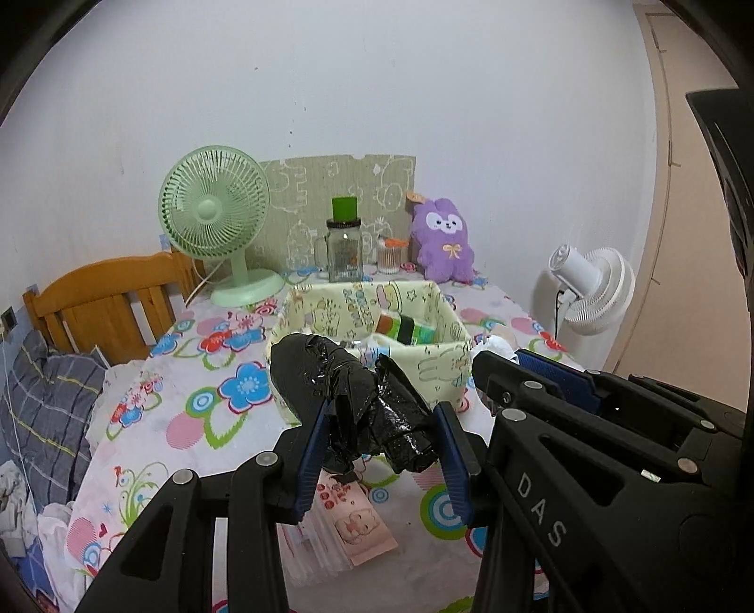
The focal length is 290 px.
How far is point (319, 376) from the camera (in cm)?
12.1
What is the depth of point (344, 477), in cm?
23.8
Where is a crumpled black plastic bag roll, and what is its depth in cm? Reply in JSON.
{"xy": [351, 399], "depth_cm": 10.2}
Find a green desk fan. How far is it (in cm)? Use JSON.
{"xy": [215, 212], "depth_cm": 40.1}
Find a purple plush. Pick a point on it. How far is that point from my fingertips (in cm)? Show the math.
Where the fingertips would meet: pixel (379, 405), depth ≈ 13.1 cm
Purple plush: pixel (443, 241), depth ≈ 61.5 cm
Ahead = object depth - fingertip depth = 61.5 - 13.1 = 48.4 cm
Right of the fingertips ≈ 14.2 cm
Down from the fingertips ≈ -23.2 cm
Straight-line distance = √(ahead² + right² + down²) = √(48.4² + 14.2² + (-23.2)²) = 55.5 cm
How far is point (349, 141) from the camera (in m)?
0.575
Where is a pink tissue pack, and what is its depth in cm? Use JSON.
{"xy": [349, 524], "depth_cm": 19.7}
